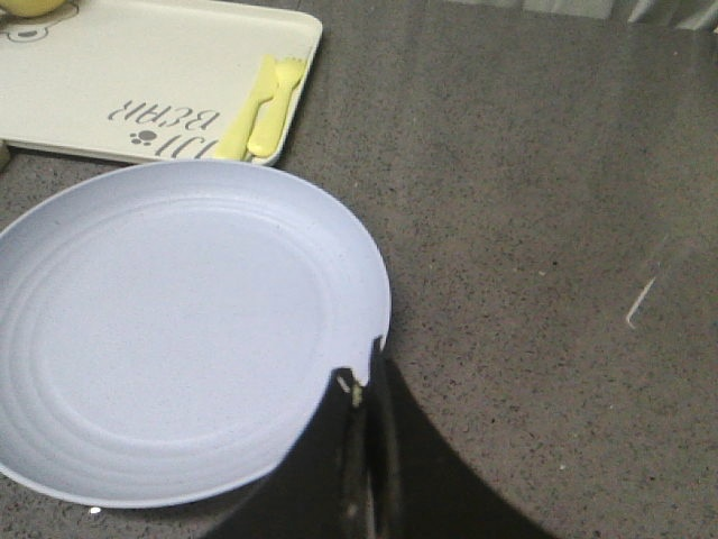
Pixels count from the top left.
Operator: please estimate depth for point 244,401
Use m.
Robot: 0.288 m
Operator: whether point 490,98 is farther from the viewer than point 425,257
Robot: Yep
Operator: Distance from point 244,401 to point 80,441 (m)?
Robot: 0.078 m
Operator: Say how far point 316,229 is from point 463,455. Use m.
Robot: 0.163 m
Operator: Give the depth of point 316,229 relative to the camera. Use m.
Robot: 0.359 m
